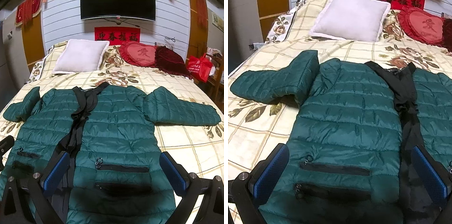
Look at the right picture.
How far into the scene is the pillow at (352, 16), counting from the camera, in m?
Estimated at 0.700 meters.

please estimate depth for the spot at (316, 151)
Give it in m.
It's 0.243 meters away.

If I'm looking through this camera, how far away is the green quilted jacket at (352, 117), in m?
It's roughly 0.288 meters from the lens.

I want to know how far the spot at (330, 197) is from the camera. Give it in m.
Depth: 0.183 meters.

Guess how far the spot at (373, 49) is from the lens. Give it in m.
0.623 meters.

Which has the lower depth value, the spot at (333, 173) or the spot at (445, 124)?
The spot at (333, 173) is closer to the camera.

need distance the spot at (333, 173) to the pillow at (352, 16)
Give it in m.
Straight line: 0.803 meters.

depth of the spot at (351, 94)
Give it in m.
The depth is 0.345 meters.

